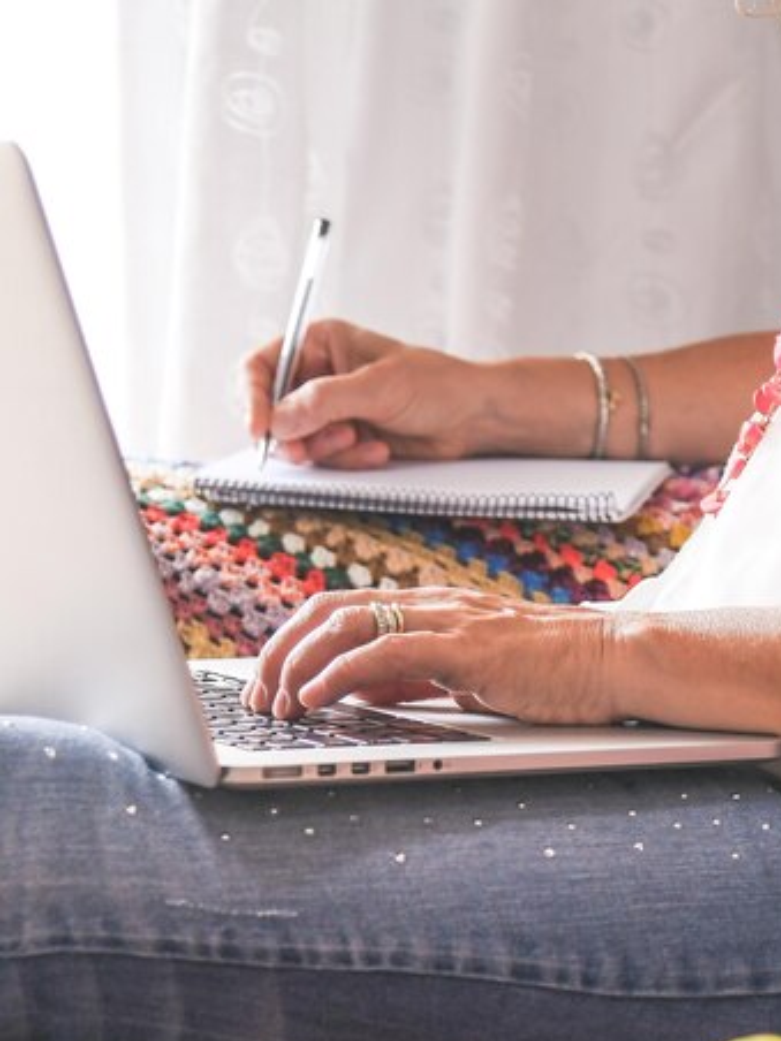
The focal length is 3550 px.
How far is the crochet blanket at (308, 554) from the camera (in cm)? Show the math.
Opposite edges: (137, 506), (699, 517)
Physical size ≈ 29.8 cm
Size in pixels = √((699 − 137)² + (517 − 506)²) = 562 px
Distance from the camera = focal length × physical size ÷ size in pixels = 3550 × 29.8 ÷ 562 = 188.2 cm
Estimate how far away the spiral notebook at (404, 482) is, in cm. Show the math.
Opposite edges: (195, 479), (651, 494)
Physical size ≈ 24.3 cm
Size in pixels = √((651 − 195)² + (494 − 479)²) = 456 px
Distance from the camera = focal length × physical size ÷ size in pixels = 3550 × 24.3 ÷ 456 = 189.2 cm
